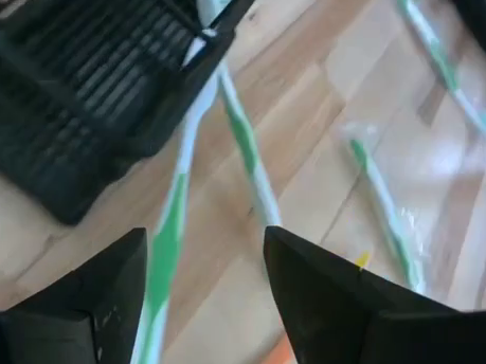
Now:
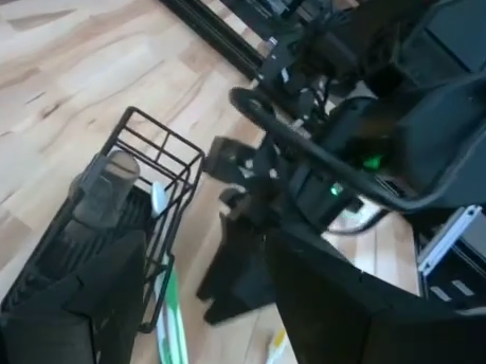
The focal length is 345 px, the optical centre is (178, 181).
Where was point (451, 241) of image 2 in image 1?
out of view
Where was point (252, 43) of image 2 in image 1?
out of view
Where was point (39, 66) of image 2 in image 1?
out of view
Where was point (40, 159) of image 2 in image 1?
out of view
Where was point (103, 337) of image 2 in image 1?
on the gripper
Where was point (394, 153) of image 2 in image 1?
moved
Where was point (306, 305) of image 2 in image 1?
on the gripper
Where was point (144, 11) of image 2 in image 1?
out of view
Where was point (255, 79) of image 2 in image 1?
out of view
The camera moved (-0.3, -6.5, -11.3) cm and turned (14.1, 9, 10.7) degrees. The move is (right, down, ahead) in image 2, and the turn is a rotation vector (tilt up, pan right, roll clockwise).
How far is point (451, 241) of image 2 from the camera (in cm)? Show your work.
In image 1: out of view, so can't triangulate
Depth by eye ≈ 58.3 cm
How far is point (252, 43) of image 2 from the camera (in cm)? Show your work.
In image 1: out of view, so can't triangulate
Depth by eye ≈ 69.5 cm
